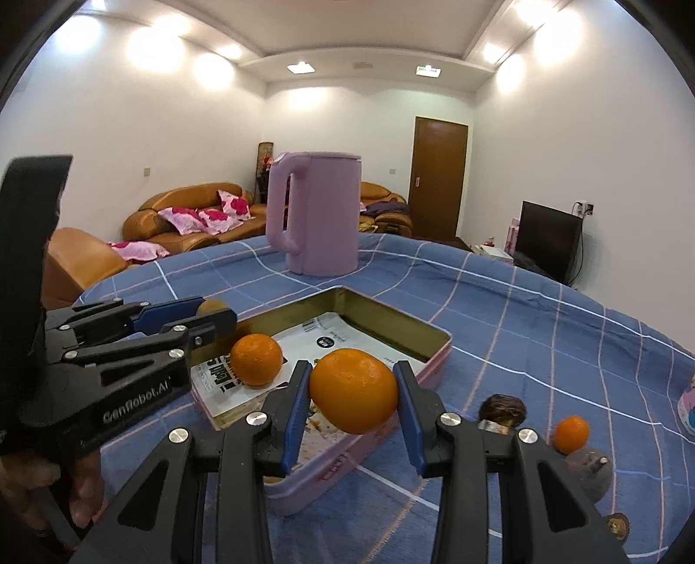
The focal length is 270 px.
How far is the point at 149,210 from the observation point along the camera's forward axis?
182.4 cm

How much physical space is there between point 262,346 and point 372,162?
4.294 meters

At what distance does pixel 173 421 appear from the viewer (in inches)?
6.39

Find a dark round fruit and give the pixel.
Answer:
(591, 471)

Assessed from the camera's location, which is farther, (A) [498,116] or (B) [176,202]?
(A) [498,116]

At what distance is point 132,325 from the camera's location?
12.4 cm

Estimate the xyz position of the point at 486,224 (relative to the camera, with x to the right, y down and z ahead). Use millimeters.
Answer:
(1710, -926, 2953)

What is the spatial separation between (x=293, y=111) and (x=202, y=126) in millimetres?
1778

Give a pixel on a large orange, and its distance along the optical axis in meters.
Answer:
[354,390], 0.099 meters

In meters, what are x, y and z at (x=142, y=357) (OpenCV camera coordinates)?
(-0.086, 0.024, 0.083)

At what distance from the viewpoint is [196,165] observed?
260.9 centimetres

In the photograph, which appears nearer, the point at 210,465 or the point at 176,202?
the point at 210,465

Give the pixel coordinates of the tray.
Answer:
(434, 355)

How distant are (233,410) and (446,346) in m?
0.183

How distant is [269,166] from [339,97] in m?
1.668

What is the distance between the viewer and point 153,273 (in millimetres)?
355

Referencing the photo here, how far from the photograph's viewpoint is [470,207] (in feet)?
12.098

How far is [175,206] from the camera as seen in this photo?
2.137 m

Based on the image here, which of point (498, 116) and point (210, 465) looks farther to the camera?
point (498, 116)

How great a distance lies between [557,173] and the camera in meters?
1.378
